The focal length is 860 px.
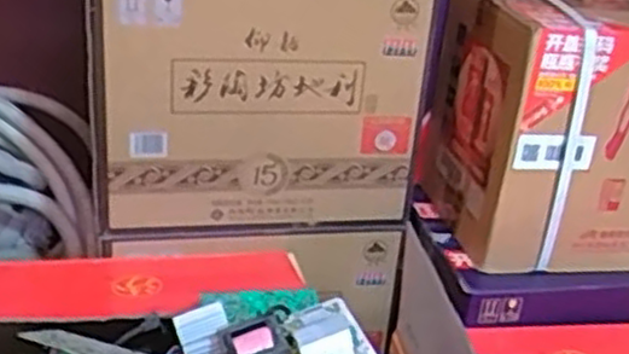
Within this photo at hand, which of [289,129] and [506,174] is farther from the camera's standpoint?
[289,129]

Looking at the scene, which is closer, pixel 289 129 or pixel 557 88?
pixel 557 88

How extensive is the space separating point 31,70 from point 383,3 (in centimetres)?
63.5

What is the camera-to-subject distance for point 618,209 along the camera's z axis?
95.9 cm

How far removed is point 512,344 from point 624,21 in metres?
0.38

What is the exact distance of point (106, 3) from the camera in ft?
2.90

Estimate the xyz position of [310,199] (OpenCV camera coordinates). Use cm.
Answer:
(-0.4, 2.9, 105.8)

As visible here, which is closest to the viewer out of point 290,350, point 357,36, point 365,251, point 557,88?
point 290,350

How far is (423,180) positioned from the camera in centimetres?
115.8

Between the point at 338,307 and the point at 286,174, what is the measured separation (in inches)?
11.68

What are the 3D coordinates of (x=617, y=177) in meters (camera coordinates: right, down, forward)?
(0.336, 0.000, 0.942)

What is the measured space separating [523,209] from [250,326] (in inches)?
14.81

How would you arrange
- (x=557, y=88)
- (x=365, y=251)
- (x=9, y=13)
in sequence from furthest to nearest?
1. (x=9, y=13)
2. (x=365, y=251)
3. (x=557, y=88)

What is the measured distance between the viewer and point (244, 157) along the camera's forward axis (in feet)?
3.30

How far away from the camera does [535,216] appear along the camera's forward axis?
953 mm

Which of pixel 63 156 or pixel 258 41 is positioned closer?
pixel 258 41

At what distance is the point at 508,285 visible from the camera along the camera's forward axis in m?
0.96

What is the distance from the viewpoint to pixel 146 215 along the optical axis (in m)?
1.01

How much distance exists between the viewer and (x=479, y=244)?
0.98 meters

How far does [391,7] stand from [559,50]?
0.20m

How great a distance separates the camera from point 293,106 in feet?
3.27

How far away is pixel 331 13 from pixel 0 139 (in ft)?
2.01

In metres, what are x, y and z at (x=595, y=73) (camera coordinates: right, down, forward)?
(0.289, -0.106, 0.875)
